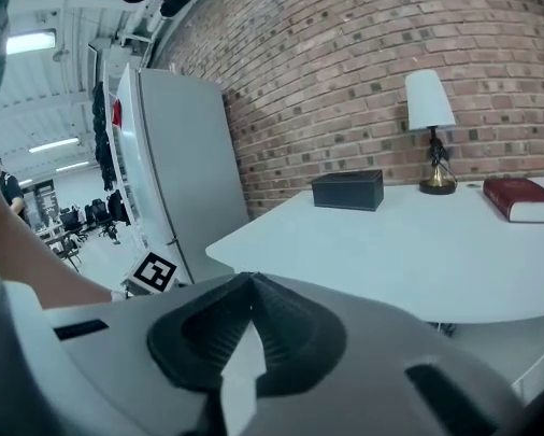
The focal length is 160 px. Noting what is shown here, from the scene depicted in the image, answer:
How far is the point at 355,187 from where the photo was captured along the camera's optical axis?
43.9 centimetres

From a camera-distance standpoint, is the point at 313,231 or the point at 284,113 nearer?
the point at 313,231

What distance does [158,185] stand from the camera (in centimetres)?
58.0

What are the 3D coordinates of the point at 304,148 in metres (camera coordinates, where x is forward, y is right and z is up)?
(0.752, 0.168, 0.338)

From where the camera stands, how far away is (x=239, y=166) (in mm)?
1035

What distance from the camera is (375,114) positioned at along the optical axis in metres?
0.528

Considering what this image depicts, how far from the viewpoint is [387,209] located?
0.426 metres

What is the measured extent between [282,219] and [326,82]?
626 millimetres

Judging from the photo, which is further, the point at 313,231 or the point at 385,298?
the point at 313,231

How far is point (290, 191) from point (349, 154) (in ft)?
1.186

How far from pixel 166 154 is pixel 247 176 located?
539mm

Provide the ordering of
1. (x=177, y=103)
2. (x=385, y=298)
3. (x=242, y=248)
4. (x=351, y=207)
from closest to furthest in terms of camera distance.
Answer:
(x=385, y=298)
(x=242, y=248)
(x=351, y=207)
(x=177, y=103)

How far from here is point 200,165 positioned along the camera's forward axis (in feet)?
2.426

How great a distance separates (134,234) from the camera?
2.995ft

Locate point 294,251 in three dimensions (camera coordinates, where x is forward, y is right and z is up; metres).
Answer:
(0.354, 0.048, -0.072)

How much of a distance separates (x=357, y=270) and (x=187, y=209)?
0.709 meters

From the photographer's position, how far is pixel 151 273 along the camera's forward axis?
0.207 m

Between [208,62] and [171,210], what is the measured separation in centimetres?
111.4

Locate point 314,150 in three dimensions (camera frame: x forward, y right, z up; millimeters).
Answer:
(732, 209, 318)

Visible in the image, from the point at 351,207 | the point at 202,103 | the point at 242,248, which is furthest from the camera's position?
the point at 202,103

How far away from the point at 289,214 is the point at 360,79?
624mm

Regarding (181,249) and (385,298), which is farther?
(181,249)

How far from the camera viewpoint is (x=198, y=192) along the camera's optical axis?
0.744m
